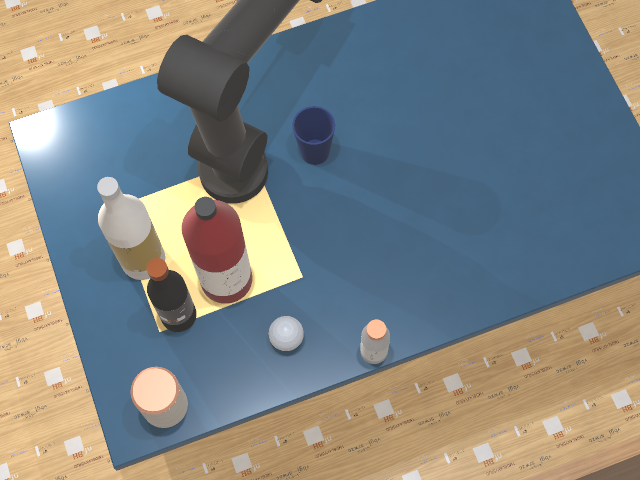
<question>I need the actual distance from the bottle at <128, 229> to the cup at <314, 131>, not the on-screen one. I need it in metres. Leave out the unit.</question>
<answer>0.41</answer>
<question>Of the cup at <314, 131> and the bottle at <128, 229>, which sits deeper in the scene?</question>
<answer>cup</answer>
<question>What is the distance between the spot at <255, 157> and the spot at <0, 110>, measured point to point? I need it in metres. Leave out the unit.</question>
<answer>1.20</answer>
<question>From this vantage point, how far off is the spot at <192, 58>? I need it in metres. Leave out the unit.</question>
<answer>1.51</answer>
